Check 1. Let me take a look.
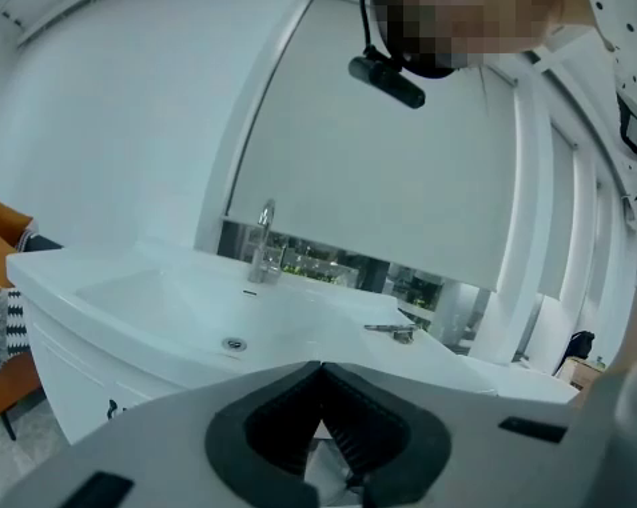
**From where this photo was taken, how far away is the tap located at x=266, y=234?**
601 mm.

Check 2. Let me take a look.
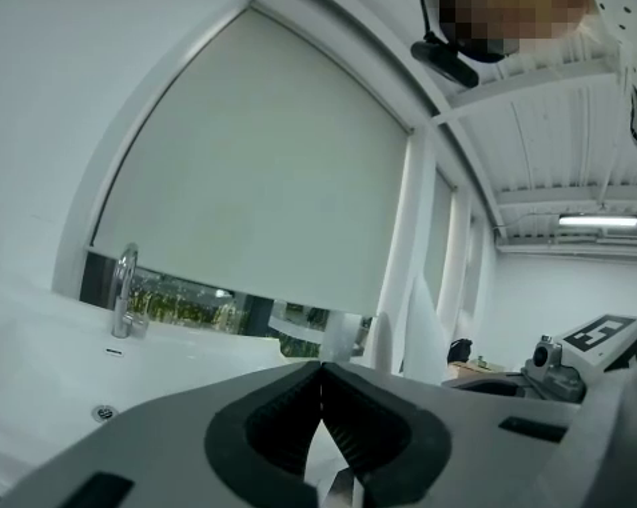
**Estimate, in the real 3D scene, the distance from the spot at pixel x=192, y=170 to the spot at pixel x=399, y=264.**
1261 mm.

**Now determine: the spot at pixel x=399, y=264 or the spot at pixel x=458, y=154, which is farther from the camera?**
The spot at pixel x=458, y=154.

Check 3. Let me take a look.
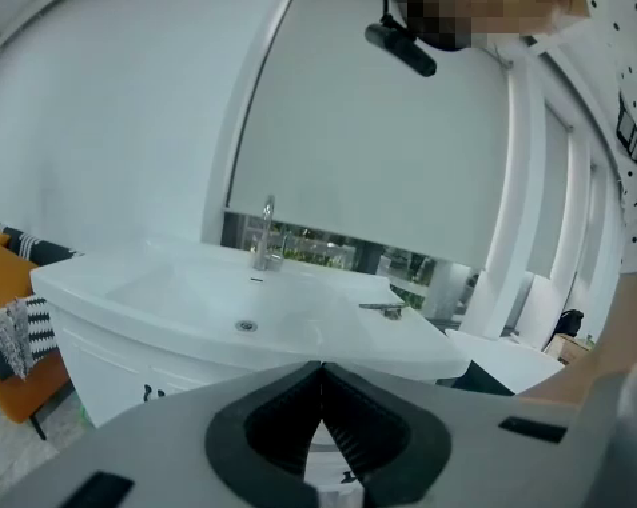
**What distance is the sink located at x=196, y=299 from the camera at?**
578 mm.

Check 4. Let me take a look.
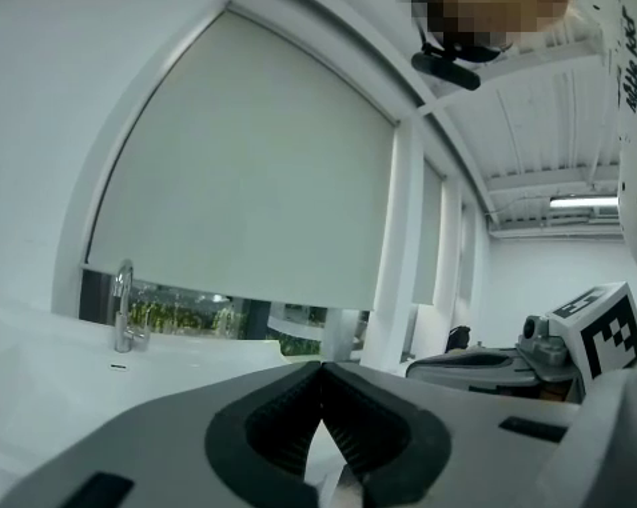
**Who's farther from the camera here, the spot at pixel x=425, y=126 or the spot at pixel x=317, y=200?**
The spot at pixel x=425, y=126.

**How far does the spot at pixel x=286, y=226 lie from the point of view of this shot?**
928 mm.

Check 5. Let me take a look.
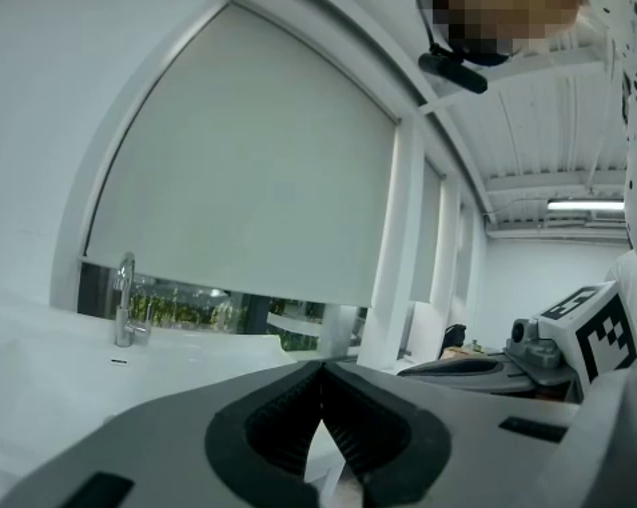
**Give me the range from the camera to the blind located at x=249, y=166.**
806 mm.

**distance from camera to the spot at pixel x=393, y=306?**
1244 mm.

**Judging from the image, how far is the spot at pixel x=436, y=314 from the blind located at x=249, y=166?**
2099 mm.

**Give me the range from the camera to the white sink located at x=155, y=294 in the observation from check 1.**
463 mm.

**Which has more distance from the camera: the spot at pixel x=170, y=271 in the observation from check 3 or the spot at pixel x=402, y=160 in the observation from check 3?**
The spot at pixel x=402, y=160 in the observation from check 3.

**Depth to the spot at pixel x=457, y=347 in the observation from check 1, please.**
1251 mm.

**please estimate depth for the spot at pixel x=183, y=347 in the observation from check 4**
500 mm.

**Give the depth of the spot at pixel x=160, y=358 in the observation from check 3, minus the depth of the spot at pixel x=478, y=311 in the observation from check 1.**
-987 mm.

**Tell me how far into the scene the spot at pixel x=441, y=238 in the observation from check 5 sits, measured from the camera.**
2011 mm.

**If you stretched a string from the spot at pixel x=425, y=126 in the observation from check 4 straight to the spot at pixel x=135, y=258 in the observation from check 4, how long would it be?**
2189 mm.

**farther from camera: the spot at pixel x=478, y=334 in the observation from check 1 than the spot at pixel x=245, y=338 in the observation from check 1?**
Yes.

